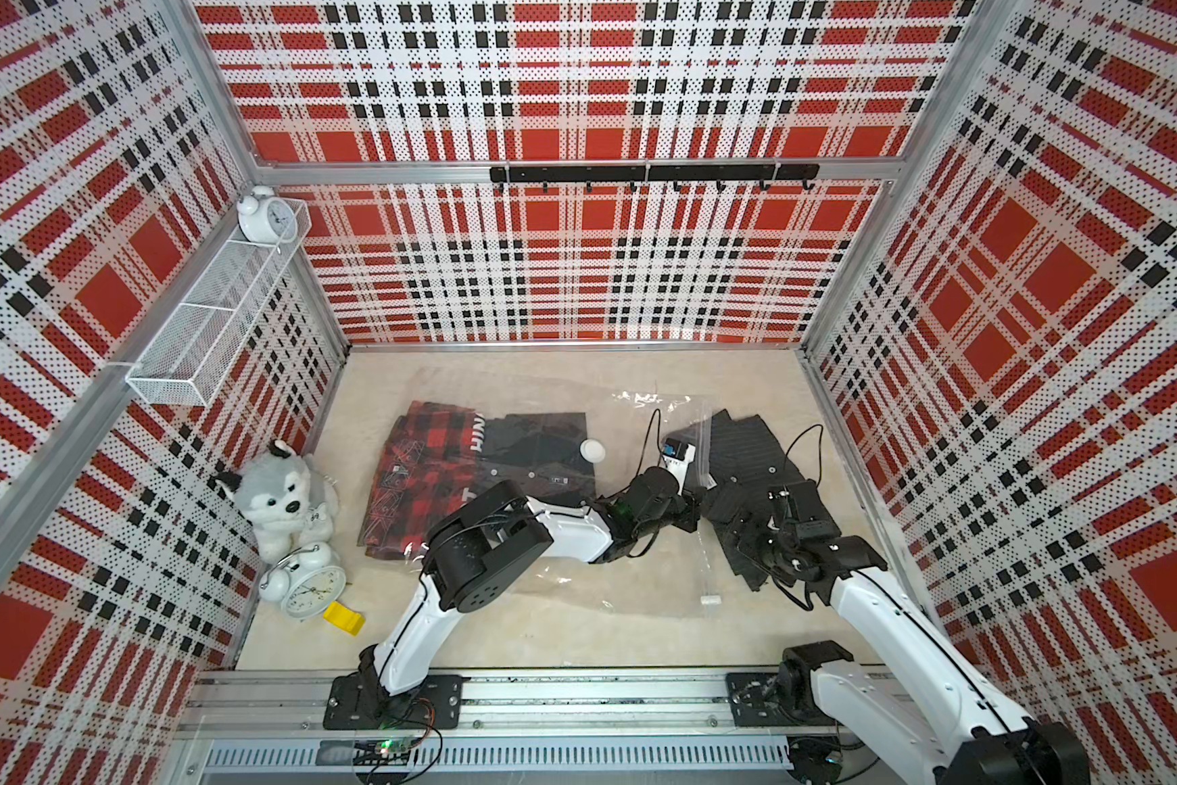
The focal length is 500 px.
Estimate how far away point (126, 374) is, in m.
0.616
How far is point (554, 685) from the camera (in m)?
0.778
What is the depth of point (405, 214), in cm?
100.5
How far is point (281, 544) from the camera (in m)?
0.875
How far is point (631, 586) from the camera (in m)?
0.865
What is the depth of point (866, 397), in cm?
107.1
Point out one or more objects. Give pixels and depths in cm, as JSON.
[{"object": "white wire mesh shelf", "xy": [184, 364], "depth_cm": 69.3}, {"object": "yellow small block", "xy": [352, 622], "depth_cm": 80.8}, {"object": "white alarm clock on shelf", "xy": [263, 216], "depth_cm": 81.0}, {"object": "grey white husky plush", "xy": [288, 504], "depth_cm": 78.4}, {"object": "green circuit board", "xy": [395, 747], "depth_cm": 70.6}]
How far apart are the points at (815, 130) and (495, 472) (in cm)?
85.8
